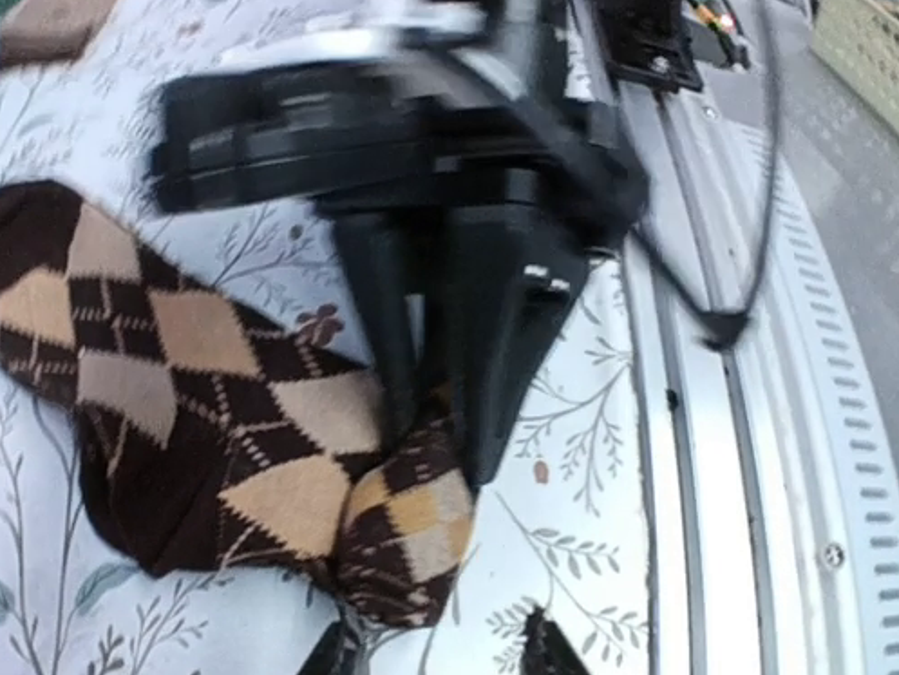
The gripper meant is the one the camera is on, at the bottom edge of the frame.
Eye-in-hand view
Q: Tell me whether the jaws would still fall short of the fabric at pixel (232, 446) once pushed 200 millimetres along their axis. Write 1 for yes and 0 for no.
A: 0
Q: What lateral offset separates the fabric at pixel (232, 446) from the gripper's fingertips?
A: Left by 63 millimetres.
